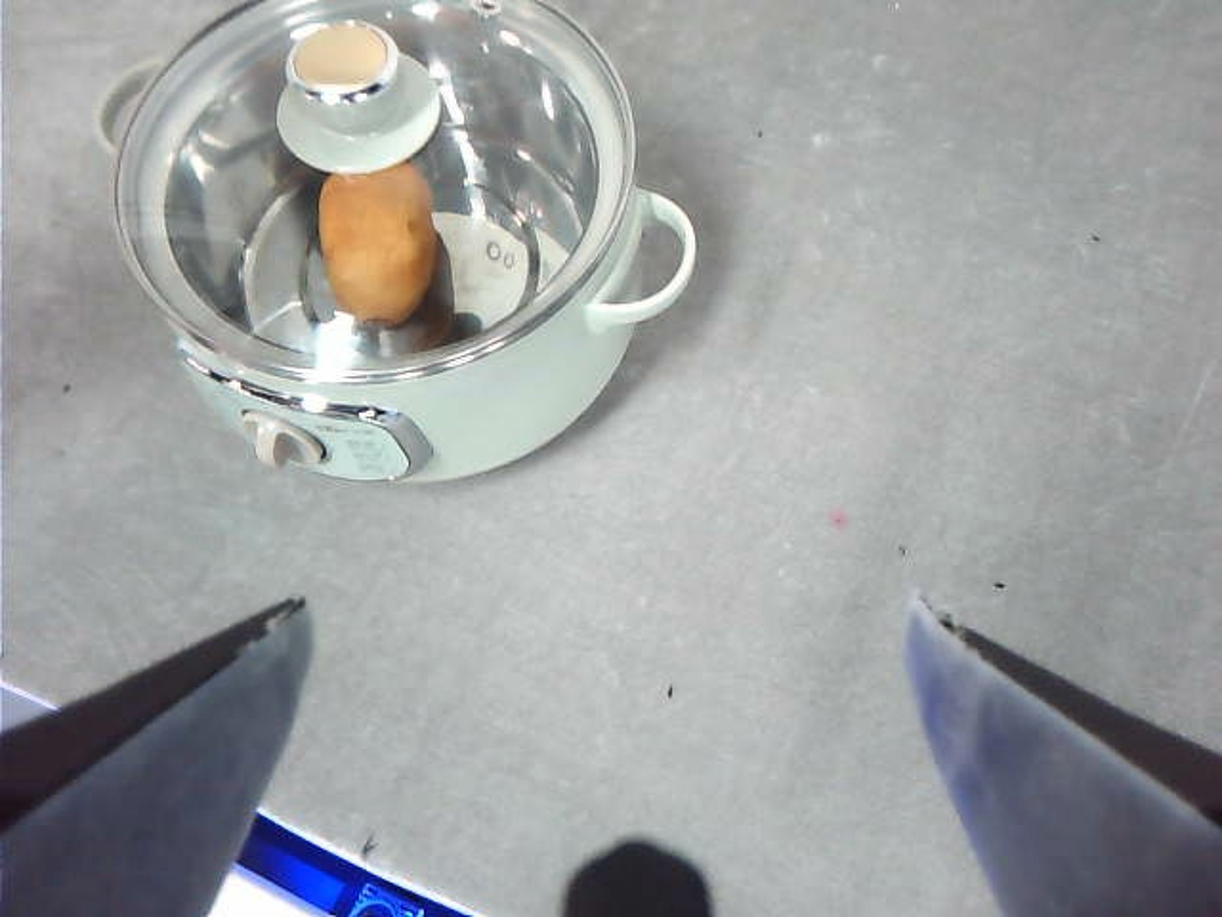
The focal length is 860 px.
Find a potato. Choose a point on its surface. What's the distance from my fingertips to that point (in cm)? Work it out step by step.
Where the fingertips would meet: at (625, 622), depth ≈ 13.4 cm
Potato: at (377, 237), depth ≈ 42.3 cm
Ahead = object depth - fingertip depth = 42.3 - 13.4 = 28.9 cm
Right of the fingertips ≈ -12.2 cm
Down from the fingertips ≈ -13.3 cm
Total distance = sqrt(ahead^2 + right^2 + down^2) = sqrt(28.9^2 + (-12.2)^2 + (-13.3)^2) = 34.1 cm
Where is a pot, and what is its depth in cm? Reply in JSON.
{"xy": [411, 392], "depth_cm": 37.1}
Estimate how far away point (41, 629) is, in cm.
45.8
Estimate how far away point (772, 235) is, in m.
0.553
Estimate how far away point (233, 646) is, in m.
0.107
